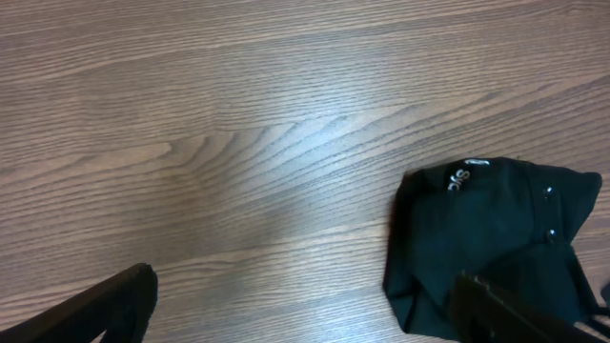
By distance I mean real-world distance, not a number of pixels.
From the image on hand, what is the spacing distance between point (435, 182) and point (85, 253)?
1.211ft

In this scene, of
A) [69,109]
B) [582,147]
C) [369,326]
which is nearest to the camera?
[69,109]

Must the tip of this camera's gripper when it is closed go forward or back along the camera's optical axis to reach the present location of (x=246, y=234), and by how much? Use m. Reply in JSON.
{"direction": "forward", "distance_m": 0.231}

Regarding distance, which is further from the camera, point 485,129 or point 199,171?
point 485,129

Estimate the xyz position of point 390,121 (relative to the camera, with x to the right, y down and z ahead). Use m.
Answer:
(0.093, -0.056, 0.343)

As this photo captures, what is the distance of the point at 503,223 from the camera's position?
33.9 cm

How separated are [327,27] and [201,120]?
0.167 m

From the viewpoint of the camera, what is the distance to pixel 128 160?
0.310 m

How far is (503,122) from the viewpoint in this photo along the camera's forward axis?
36.0 cm

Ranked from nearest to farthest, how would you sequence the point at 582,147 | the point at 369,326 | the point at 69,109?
the point at 69,109 → the point at 369,326 → the point at 582,147

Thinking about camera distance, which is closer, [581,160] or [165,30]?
[165,30]

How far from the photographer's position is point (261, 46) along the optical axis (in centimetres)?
32.4

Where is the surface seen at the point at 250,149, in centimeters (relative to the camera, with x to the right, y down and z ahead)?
(-5.8, -2.4, 32.5)

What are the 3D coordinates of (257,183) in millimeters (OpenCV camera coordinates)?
(-51, 12, 326)

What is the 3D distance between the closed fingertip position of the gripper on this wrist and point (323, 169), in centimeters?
24.3

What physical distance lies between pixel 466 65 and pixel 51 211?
467 millimetres

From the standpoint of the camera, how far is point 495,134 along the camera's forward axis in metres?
0.359

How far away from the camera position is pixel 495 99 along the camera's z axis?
0.358 m

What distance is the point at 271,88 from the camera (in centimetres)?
32.6

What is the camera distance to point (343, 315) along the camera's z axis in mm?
342

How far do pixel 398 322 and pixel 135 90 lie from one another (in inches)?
14.75

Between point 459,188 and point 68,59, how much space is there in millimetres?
419

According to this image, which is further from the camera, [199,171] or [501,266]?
[501,266]

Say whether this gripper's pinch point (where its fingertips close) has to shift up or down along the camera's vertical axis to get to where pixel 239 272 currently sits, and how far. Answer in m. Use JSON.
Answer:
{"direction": "down", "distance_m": 0.072}

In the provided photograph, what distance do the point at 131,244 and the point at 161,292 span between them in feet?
0.193

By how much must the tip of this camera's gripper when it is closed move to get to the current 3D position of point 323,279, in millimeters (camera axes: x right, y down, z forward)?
(20, 83, 242)

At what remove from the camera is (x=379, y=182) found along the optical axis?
34.3 cm
